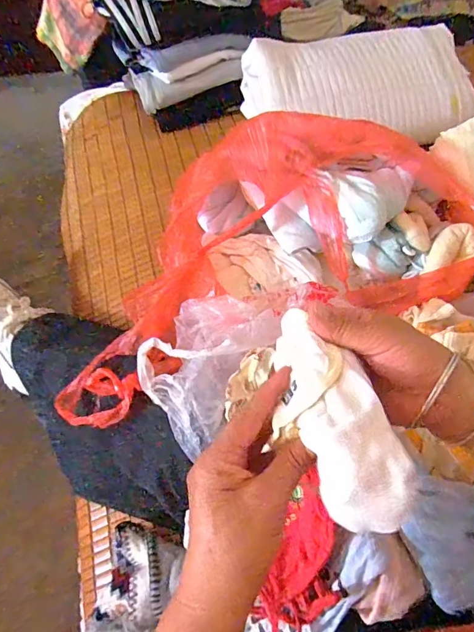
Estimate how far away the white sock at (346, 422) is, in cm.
28.0
